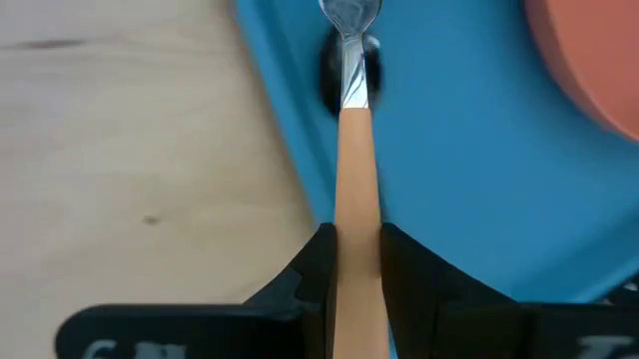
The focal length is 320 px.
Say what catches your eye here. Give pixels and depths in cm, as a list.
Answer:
- fork (353,151): 10.7 cm

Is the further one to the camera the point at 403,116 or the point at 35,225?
the point at 403,116

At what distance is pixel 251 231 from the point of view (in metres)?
0.171

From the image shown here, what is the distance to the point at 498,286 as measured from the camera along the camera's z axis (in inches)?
8.81

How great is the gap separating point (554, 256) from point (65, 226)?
0.301 m

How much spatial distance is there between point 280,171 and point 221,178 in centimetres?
3.0

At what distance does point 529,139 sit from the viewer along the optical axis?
0.737ft

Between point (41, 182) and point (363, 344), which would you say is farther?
point (41, 182)

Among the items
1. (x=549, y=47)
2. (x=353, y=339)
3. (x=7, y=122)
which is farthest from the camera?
(x=549, y=47)

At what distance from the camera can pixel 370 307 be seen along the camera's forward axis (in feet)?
0.305

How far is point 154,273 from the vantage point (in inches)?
6.22

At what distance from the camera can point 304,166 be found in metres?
0.160

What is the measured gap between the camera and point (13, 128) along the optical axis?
136 millimetres

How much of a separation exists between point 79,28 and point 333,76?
11.7cm

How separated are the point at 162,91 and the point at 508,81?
0.212m

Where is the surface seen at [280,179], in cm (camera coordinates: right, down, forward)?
(-2.3, -0.2, 17.3)

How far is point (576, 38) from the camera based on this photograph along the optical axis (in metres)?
0.220

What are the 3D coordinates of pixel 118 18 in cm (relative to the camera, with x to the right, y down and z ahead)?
(-9.2, -7.5, 14.5)
